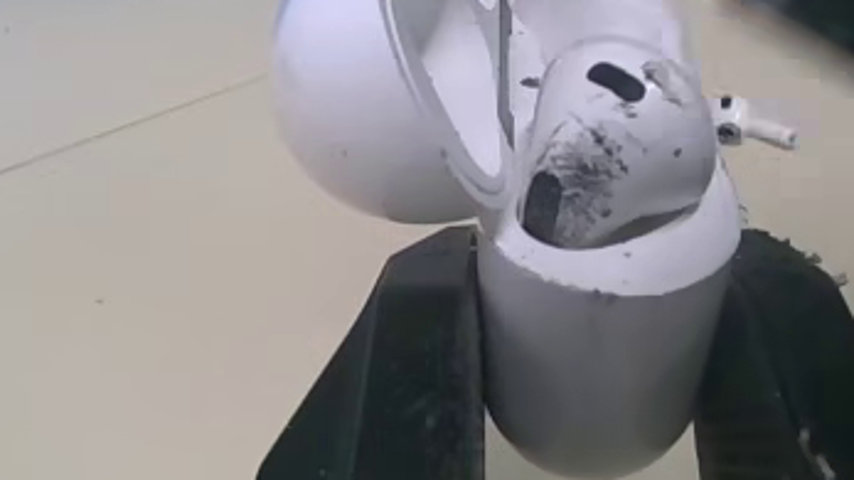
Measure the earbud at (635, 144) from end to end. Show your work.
Physical span ~ 1.4 cm
Edges: (528, 139), (715, 148)
Apparent span = sqrt((715 - 528)**2 + (148 - 139)**2) = 187 px
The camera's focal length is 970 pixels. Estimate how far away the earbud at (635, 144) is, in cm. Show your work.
Depth = focal length * physical span / apparent span = 970 * 1.4 / 187 = 7.3 cm
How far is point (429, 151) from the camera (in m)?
0.068
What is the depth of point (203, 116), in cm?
30.8
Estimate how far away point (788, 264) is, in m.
0.076
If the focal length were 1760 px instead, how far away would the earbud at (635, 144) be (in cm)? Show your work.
Depth = focal length * physical span / apparent span = 1760 * 1.4 / 187 = 13.2 cm
